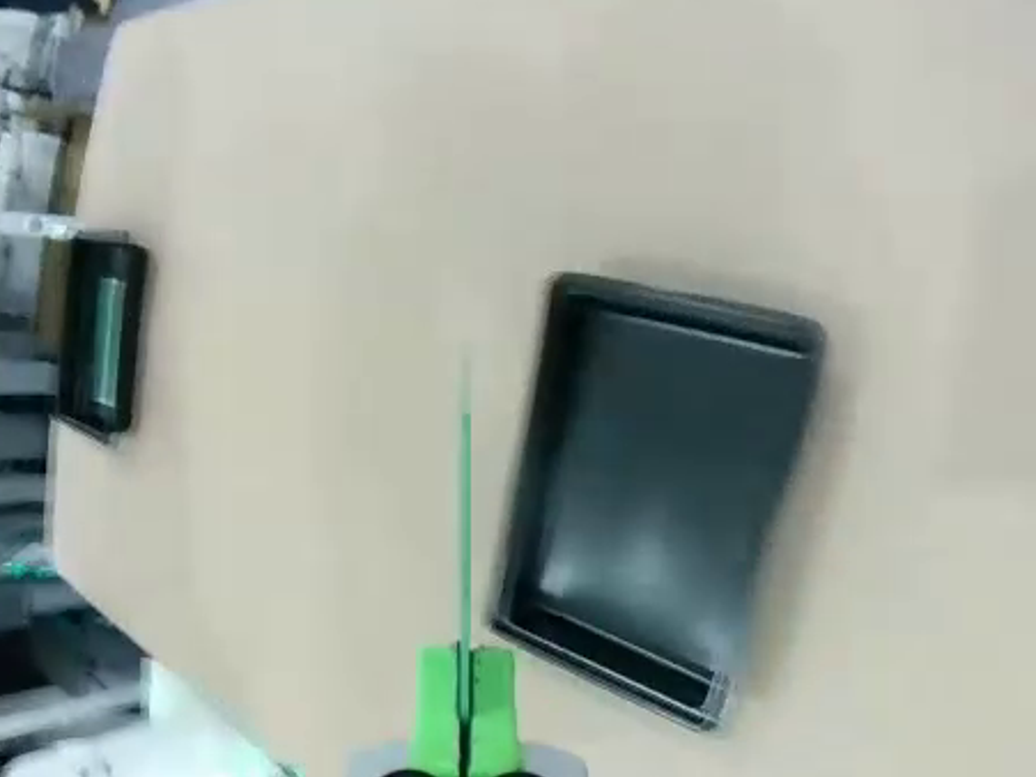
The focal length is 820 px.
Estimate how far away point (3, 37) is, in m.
2.54
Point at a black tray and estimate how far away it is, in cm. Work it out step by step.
Location: (669, 410)
Endpoints: (615, 687), (691, 297)
Span in the image = sqrt((691 - 615)^2 + (687 - 297)^2) = 397 px
Actual span: about 18.8 cm
Depth = focal length * actual span / span in the image = 820 * 18.8 / 397 = 38.8 cm
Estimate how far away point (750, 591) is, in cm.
33.8
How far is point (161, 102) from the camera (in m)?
0.66
